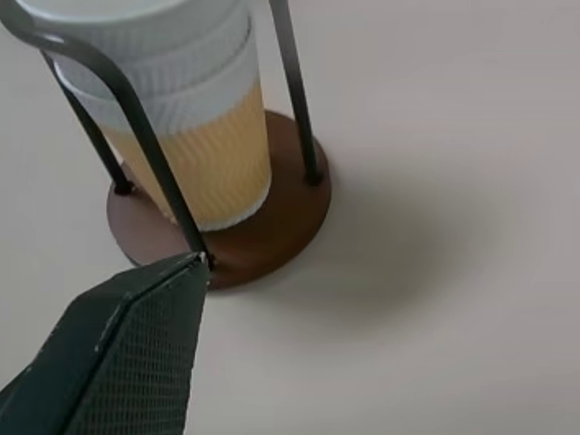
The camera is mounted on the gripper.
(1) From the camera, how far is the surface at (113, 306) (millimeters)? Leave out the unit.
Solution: 77
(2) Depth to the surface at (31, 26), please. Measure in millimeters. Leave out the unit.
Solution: 192
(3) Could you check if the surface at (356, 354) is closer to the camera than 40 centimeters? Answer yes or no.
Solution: Yes
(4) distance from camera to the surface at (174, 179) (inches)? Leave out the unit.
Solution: 9.1
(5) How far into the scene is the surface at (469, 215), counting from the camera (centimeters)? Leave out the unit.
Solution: 28.2
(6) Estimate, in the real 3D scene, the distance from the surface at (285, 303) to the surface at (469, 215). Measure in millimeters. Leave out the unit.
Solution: 90
